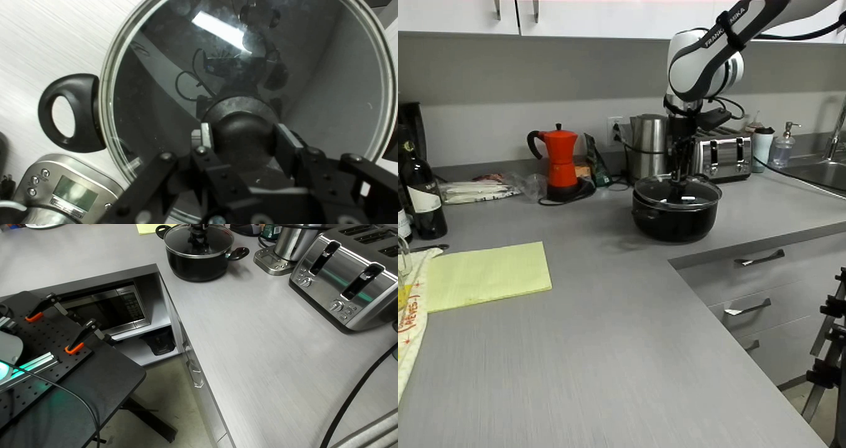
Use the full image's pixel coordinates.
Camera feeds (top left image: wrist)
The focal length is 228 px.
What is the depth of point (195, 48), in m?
0.187
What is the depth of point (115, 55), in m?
0.190
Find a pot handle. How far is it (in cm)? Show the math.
Location: (85, 118)
Endpoints: (66, 75), (74, 151)
Size in the image = sqrt((74 - 66)**2 + (151 - 75)**2) = 76 px
Real size ~ 7.5 cm
Distance = focal length * real size / size in the image = 228 * 7.5 / 76 = 22.5 cm
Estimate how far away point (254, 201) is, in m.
0.081
